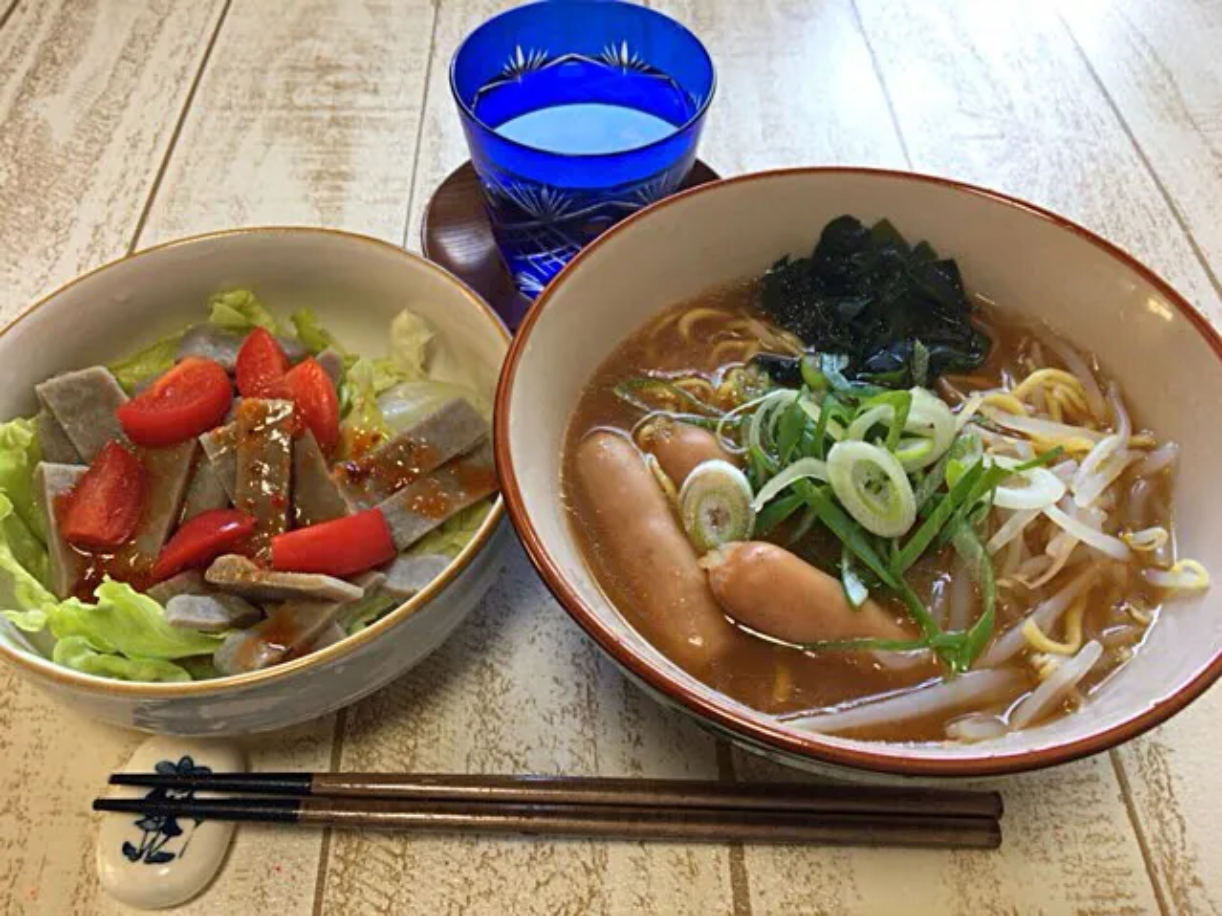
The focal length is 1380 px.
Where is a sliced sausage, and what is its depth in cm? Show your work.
Location: (649, 551)
Edge pixels: (588, 436), (706, 666)
Span in pixels = √((706 − 588)² + (666 − 436)²) = 259 px
Physical span ≈ 6.8 cm
Distance from the camera = focal length × physical span / span in pixels = 1380 × 6.8 / 259 = 36.2 cm
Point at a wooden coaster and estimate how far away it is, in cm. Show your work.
Location: (475, 241)
Edge pixels: (425, 249), (716, 176)
Span in pixels = √((716 − 425)² + (249 − 176)²) = 300 px
Physical span ≈ 10.2 cm
Distance from the camera = focal length × physical span / span in pixels = 1380 × 10.2 / 300 = 46.9 cm
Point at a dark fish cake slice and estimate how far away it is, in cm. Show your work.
Location: (412, 454)
Edge pixels: (343, 492), (480, 415)
Span in pixels = √((480 − 343)² + (492 − 415)²) = 157 px
Physical span ≈ 4.5 cm
Distance from the camera = focal length × physical span / span in pixels = 1380 × 4.5 / 157 = 39.6 cm
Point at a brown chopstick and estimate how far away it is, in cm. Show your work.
Location: (584, 821)
Edge pixels: (94, 806), (997, 836)
Span in pixels = √((997 − 94)² + (836 − 806)²) = 903 px
Physical span ≈ 22.1 cm
Distance from the camera = focal length × physical span / span in pixels = 1380 × 22.1 / 903 = 33.8 cm
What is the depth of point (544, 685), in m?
0.37
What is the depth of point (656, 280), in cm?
41.5
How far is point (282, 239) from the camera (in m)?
0.43
